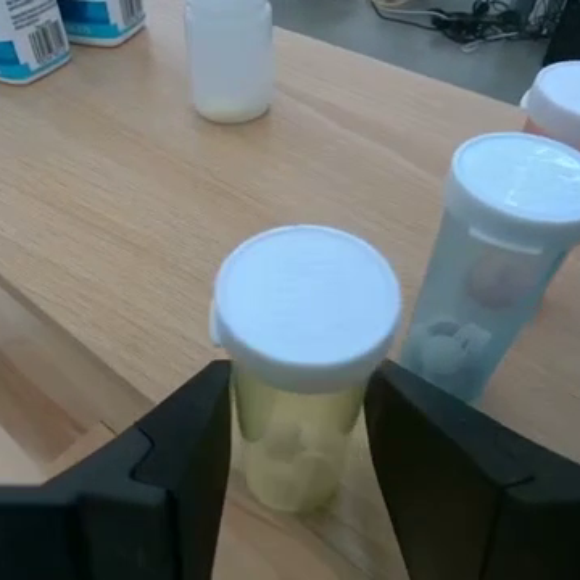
the white cap near 308,303 aperture needed: 1.2 inches.
the white cap near 308,303 camera distance: 3.4 inches.
